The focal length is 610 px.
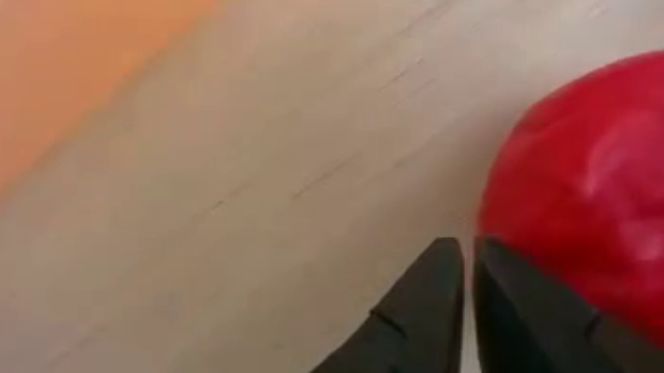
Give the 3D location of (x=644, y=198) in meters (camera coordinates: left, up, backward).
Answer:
(-0.048, -0.002, -0.088)

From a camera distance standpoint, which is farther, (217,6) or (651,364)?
(217,6)

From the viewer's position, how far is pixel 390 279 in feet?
0.48

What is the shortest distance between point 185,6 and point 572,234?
101 millimetres

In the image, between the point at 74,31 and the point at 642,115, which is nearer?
the point at 642,115

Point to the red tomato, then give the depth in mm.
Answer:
[663,242], 86 mm

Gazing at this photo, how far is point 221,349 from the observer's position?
14.8cm

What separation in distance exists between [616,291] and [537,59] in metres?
0.07

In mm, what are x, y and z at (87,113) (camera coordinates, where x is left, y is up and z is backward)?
(55, 17, -146)

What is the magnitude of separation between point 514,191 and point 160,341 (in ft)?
0.29

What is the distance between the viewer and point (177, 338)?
147 mm

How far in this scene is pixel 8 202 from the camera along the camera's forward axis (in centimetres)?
14.6

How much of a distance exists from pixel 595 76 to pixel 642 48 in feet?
0.18

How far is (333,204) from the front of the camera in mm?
146

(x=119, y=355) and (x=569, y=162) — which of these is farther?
(x=119, y=355)

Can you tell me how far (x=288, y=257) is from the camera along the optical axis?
147mm

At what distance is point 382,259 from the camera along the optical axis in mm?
147

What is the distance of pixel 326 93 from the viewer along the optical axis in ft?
0.48
